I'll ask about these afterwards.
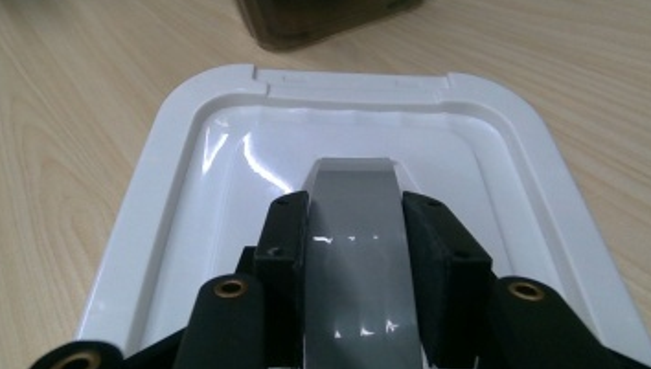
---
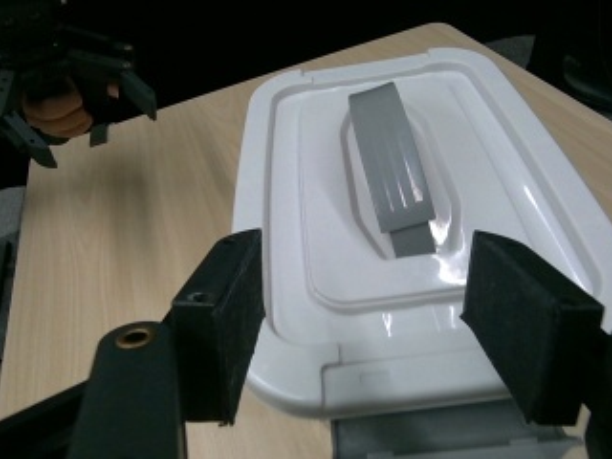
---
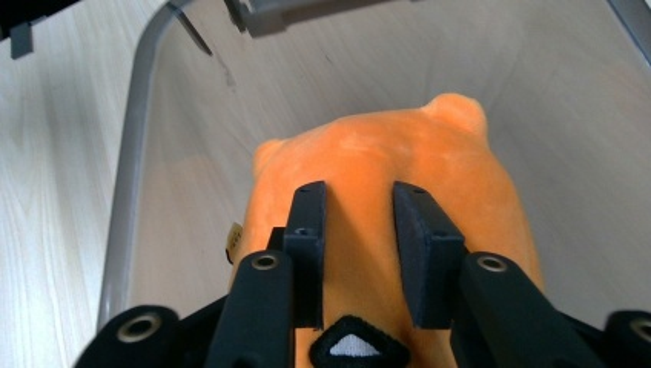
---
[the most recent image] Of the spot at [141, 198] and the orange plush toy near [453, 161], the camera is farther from the spot at [141, 198].
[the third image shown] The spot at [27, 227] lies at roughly 10.5 inches from the camera.
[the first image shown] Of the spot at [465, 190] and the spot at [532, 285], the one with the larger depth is the spot at [465, 190].
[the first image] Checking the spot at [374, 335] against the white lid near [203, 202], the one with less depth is the spot at [374, 335].
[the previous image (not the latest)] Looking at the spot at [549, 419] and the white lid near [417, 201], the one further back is the white lid near [417, 201].
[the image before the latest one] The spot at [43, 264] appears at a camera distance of 16.0 inches.
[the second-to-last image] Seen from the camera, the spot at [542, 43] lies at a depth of 56.4 inches.
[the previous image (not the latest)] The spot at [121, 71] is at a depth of 14.0 inches.
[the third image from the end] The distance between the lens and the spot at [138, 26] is 12.1 inches.
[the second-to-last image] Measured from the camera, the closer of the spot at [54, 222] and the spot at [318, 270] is the spot at [318, 270].
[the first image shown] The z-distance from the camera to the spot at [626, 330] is 4.8 inches.
